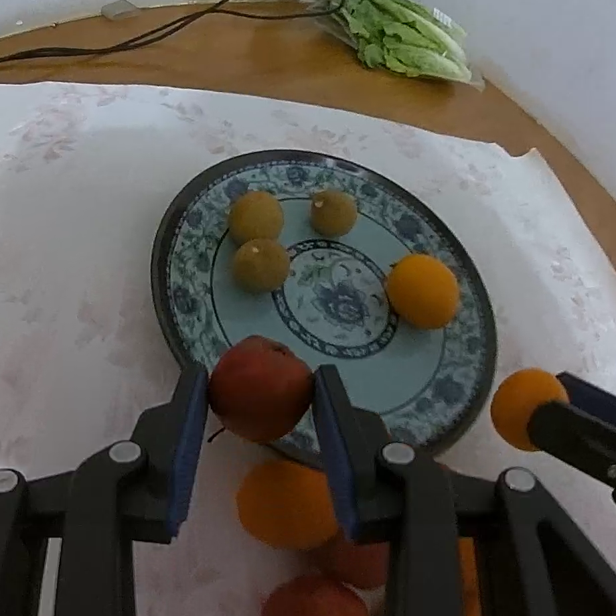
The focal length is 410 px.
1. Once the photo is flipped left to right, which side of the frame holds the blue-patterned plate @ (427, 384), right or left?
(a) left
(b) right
a
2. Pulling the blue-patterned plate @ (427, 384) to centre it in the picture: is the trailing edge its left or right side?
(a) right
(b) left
a
